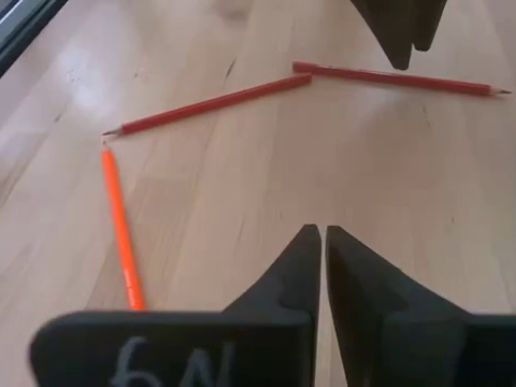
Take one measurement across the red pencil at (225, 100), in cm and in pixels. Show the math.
Actual size ≈ 17.7 cm
Endpoints: (103, 135), (310, 77)
Size in the image = √((310 − 103)² + (135 − 77)²) = 215 px
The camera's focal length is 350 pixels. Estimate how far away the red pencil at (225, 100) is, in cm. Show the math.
Depth = focal length × actual size ÷ size in the image = 350 × 17.7 ÷ 215 = 28.8 cm
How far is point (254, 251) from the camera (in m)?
0.214
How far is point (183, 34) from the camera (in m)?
0.357
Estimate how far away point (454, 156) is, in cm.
24.3
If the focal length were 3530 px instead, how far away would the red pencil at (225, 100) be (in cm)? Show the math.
Depth = focal length × actual size ÷ size in the image = 3530 × 17.7 ÷ 215 = 290.6 cm
